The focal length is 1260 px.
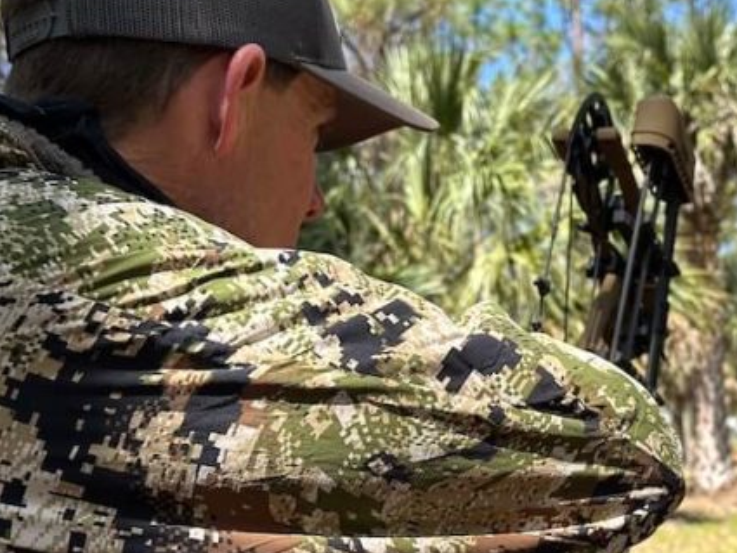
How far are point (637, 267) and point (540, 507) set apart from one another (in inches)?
42.5

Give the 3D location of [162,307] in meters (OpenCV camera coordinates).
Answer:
(-0.17, 0.03, 1.07)

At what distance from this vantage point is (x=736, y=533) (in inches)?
546

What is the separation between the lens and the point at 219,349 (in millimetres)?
1062

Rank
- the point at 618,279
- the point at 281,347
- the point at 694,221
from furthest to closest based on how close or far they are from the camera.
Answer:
the point at 694,221 → the point at 618,279 → the point at 281,347

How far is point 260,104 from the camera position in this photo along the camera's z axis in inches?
54.7

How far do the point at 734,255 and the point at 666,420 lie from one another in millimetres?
27840

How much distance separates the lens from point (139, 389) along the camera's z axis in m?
1.07

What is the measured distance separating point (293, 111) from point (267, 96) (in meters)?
0.05

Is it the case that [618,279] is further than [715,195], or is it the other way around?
[715,195]

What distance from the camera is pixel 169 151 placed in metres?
1.36

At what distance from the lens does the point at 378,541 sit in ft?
3.53

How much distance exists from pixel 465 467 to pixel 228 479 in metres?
0.20

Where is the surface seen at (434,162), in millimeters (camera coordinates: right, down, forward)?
(541, -900, 10258)

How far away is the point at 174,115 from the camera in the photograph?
1.36 meters

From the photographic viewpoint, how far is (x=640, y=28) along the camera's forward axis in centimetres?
1439

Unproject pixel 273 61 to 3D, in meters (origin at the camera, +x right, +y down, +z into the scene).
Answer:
(-0.09, -0.22, 1.37)

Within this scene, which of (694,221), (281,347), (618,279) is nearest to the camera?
(281,347)

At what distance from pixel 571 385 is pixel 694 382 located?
55.2ft

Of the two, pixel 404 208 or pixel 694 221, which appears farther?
pixel 694 221

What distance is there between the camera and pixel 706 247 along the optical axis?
14668 millimetres

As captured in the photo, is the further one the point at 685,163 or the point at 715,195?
the point at 715,195

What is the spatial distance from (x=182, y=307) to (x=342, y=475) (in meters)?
0.19
